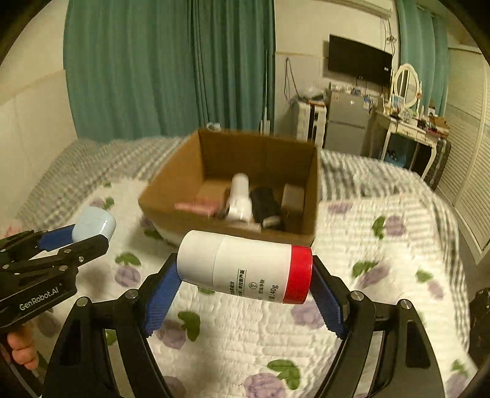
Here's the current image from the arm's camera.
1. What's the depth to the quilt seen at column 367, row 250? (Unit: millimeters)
approx. 263 millimeters
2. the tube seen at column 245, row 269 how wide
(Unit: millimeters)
approx. 33 millimeters
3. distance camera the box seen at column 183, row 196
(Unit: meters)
approx. 0.325 meters
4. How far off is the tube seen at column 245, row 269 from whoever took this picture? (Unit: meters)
approx. 0.094 meters
